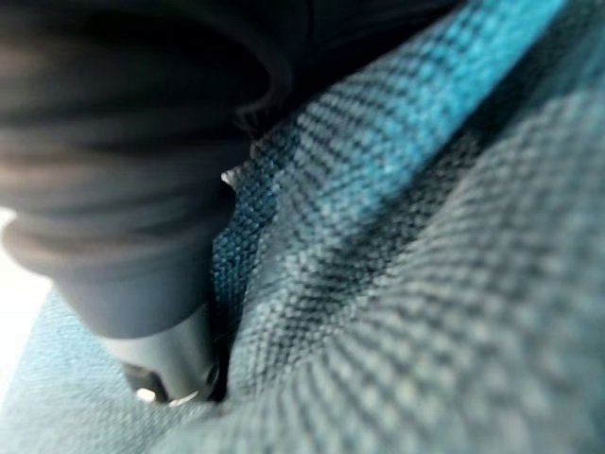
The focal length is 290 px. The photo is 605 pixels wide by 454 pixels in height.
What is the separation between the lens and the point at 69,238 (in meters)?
0.060

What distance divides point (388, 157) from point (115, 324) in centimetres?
9.3

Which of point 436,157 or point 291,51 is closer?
point 291,51

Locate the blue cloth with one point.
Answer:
(426,237)

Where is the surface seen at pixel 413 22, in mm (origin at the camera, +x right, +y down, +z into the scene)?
(33, -61, 81)

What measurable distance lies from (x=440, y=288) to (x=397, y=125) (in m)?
0.060

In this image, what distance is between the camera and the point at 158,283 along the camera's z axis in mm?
71

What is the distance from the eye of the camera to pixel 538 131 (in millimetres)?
66

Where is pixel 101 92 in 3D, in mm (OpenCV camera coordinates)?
(-31, -23, 45)

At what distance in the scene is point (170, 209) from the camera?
6.0 cm

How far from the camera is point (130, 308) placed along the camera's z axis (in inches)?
2.87

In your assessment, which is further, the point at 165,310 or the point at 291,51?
the point at 165,310

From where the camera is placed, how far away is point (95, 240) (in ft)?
0.198

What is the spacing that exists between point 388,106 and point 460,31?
1.01 inches

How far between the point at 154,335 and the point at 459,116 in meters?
0.108

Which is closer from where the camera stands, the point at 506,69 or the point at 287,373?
the point at 287,373

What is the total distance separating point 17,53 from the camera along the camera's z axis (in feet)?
0.134

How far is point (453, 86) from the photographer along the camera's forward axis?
0.082 m
